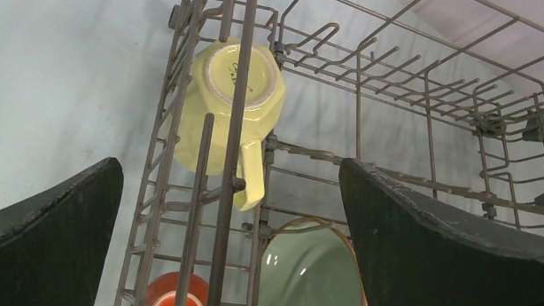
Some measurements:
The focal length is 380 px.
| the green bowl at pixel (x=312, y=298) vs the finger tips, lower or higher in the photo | Lower |
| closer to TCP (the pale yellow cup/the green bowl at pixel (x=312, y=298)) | The pale yellow cup |
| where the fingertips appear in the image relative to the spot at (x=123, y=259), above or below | Above |
